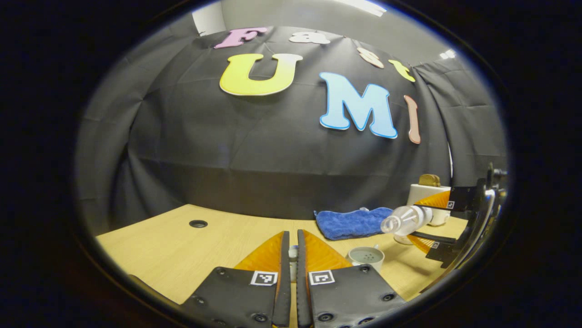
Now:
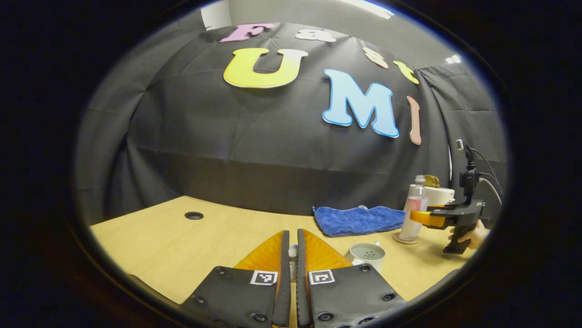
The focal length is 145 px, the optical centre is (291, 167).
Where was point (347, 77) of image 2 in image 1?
[342, 79]
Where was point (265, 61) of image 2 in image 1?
[260, 67]
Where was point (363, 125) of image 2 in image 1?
[360, 127]
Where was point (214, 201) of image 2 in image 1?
[217, 208]
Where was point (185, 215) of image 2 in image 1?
[190, 223]
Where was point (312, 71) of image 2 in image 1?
[307, 75]
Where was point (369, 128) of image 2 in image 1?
[367, 130]
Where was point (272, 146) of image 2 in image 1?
[271, 152]
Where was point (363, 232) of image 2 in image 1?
[364, 234]
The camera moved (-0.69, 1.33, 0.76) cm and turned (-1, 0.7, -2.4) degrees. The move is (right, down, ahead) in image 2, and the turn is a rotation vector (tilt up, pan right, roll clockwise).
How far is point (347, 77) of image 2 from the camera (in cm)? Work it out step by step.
In image 1: (342, 79)
Lens distortion: too large to triangulate
Depth: about 49.6 cm
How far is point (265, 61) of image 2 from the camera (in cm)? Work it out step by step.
In image 1: (260, 67)
Lens distortion: too large to triangulate
Depth: about 45.1 cm
